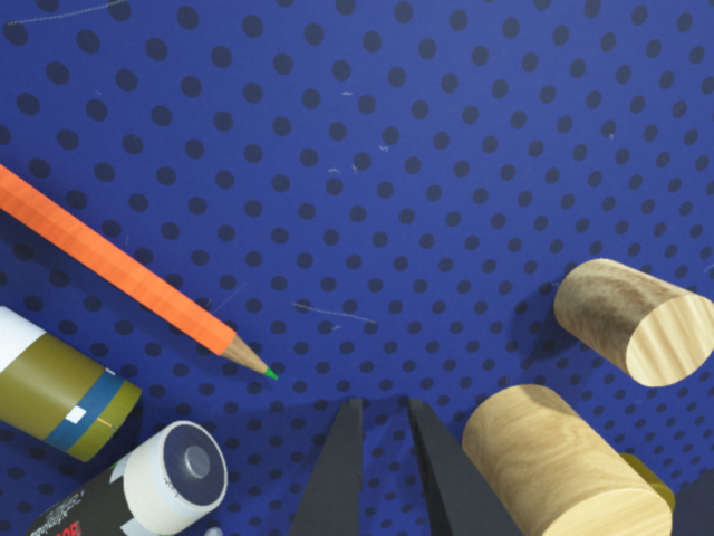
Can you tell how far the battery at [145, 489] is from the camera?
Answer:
12.4 cm from the camera.
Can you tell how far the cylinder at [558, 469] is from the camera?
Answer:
13.2 cm from the camera.
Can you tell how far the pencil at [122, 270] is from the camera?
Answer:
11.9 cm from the camera.
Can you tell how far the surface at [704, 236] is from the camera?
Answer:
16.1 cm from the camera.
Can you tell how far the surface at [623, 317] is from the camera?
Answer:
12.8 cm from the camera.
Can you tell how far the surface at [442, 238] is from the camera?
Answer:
14.3 cm from the camera.
